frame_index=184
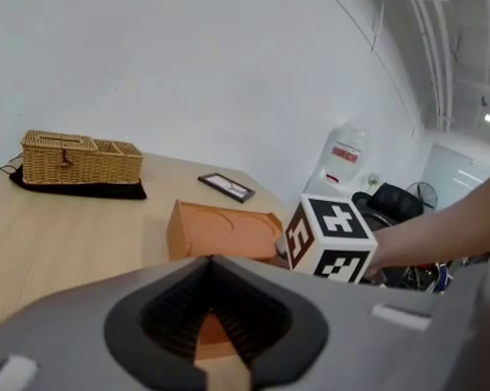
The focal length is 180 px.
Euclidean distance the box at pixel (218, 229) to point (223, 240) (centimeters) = 3.0
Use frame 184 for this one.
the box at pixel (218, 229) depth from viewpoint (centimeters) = 33.4
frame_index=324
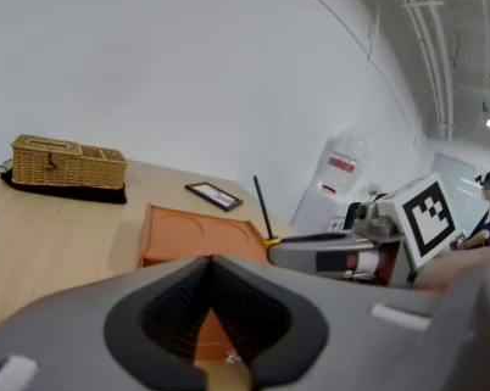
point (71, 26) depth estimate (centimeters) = 34.1
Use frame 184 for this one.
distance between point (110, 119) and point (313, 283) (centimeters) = 87.5
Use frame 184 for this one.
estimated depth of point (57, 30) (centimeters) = 29.4
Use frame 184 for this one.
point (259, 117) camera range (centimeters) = 98.3
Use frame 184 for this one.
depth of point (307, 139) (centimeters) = 126.7
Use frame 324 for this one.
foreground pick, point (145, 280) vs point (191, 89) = point (145, 280)
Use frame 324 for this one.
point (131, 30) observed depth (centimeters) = 48.7
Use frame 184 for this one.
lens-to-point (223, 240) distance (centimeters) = 31.1
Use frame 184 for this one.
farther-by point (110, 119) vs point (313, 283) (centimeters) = 52.1
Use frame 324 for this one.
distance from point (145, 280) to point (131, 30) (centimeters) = 94.8
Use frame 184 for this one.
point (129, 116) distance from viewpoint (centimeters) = 64.3
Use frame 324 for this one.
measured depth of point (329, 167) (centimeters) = 137.4
